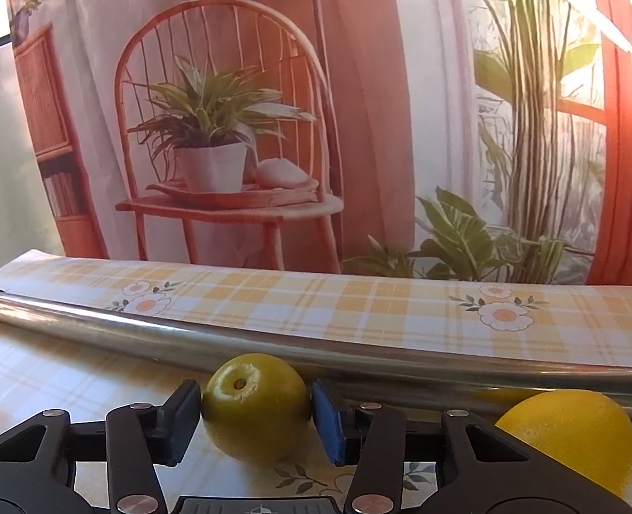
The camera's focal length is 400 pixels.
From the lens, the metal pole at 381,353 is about 18.1 cm away.
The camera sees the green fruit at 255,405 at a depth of 12.6 cm.
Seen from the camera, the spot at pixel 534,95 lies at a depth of 43.5 cm.
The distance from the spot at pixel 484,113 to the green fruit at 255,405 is 48.9 cm.
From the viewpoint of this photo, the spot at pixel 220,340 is 20.4 cm away.
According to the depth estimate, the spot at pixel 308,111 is 55.8 cm from the camera.
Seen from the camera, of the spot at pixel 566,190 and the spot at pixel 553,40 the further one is the spot at pixel 566,190.
